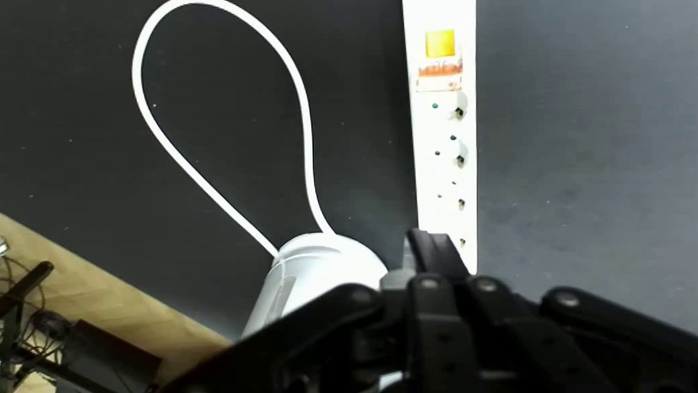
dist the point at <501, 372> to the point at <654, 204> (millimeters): 404
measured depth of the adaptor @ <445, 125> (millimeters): 404
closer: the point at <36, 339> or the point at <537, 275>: point at <537, 275>
